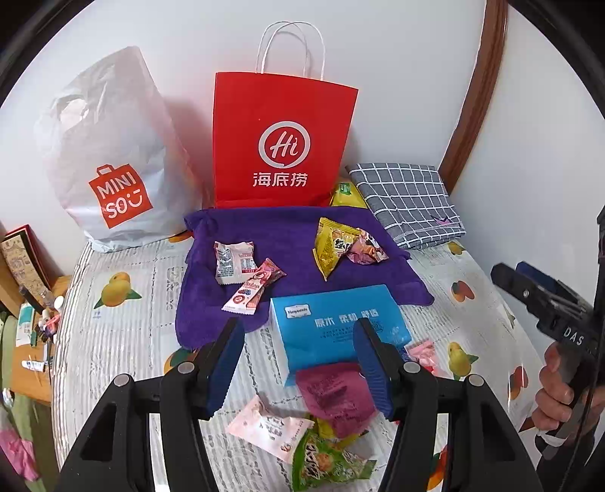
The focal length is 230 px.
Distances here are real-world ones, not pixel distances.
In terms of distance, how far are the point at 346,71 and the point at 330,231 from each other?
0.35 meters

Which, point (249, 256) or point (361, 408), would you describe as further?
point (249, 256)

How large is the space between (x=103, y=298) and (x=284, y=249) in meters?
0.31

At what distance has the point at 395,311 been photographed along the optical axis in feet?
0.86

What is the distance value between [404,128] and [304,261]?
45.4cm

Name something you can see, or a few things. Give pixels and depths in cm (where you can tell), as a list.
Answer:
- blue tissue pack (336, 325): 23.7 cm
- purple towel (303, 242): 41.1 cm
- white plastic bag (110, 151)
- red paper bag (282, 144): 33.4 cm

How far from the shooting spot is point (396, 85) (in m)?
0.39

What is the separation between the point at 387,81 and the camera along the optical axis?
1.252ft

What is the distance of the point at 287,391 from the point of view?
23.4 cm

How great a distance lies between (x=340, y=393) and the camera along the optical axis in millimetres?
194

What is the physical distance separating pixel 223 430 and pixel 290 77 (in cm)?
45.2

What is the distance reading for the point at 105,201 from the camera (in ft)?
0.84

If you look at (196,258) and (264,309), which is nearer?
(264,309)

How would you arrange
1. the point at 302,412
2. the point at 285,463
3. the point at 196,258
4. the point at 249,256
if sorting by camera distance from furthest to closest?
the point at 249,256 > the point at 196,258 > the point at 302,412 > the point at 285,463

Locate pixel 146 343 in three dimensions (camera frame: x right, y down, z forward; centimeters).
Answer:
(-19.0, 10.0, 23.6)

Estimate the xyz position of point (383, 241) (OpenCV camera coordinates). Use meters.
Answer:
(0.161, -0.041, 0.417)

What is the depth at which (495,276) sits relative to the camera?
13.7cm

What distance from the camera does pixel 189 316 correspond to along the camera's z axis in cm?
24.6
